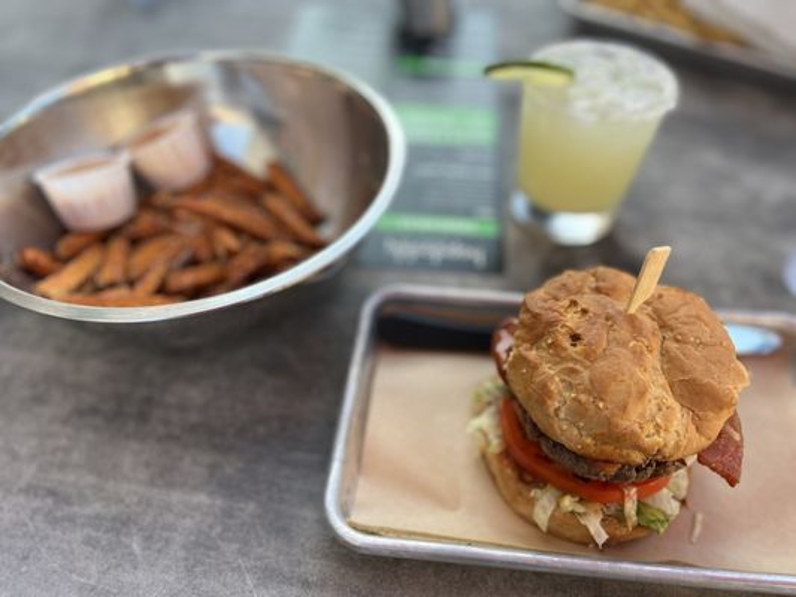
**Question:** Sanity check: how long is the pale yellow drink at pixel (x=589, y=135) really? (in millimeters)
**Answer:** approximately 118 millimeters

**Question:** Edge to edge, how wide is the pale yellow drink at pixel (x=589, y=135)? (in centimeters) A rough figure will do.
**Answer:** approximately 7 centimeters

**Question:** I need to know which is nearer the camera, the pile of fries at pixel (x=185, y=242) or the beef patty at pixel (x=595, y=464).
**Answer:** the beef patty

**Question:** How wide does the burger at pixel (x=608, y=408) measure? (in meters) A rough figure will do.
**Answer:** approximately 0.12 meters

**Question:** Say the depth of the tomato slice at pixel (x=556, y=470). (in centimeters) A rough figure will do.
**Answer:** approximately 43 centimeters

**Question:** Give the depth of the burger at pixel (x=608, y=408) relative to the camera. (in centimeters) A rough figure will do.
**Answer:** approximately 40 centimeters

